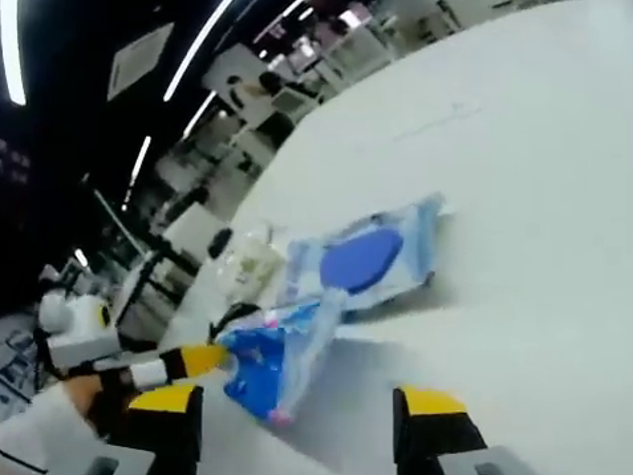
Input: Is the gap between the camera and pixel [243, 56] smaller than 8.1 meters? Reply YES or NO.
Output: YES
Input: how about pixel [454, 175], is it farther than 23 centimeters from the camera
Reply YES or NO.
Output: YES
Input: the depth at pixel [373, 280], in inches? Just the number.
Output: 10.4
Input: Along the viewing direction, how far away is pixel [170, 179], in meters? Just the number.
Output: 4.742
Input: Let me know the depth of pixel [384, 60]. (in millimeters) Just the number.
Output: 2062
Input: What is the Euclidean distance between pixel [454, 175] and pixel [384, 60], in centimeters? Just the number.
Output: 235.2
